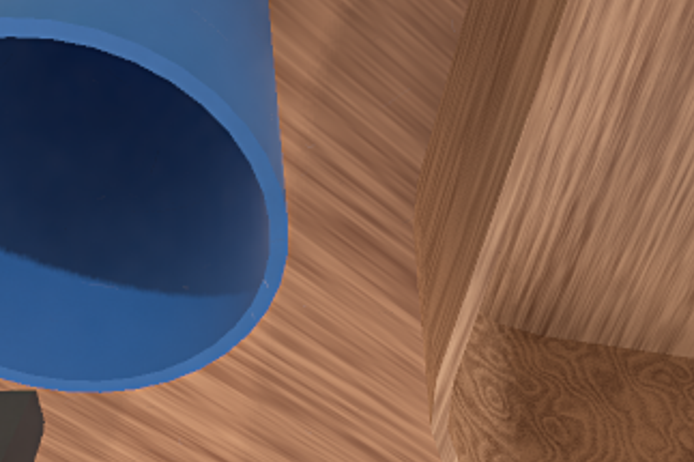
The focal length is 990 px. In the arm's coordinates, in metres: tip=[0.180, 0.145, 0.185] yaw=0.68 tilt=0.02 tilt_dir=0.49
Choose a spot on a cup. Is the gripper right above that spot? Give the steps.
Cup: pixel (76, 151)
Where the gripper would land: (361, 24)
Offset right in the picture: about -0.065 m
Offset up in the picture: about -0.009 m
Picture right, in the arm's axes = (cos(yaw), sin(yaw)) = (cos(0.68), sin(0.68)) = (0.778, 0.629)
Picture up, in the arm's axes = (-sin(yaw), cos(yaw)) = (-0.629, 0.778)
Move = offset right * picture right + offset up * picture up = -0.065 * (0.778, 0.629) + (-0.009) * (-0.629, 0.778) = (-0.045, -0.048) m
Goal = tip + move = (0.180, 0.145) + (-0.045, -0.048) = (0.135, 0.097) m
Length of the move = sqrt((-0.045)^2 + (-0.048)^2) = 0.066 m
Lined up (within 0.02 m)? 0.066 >= 0.02, so no
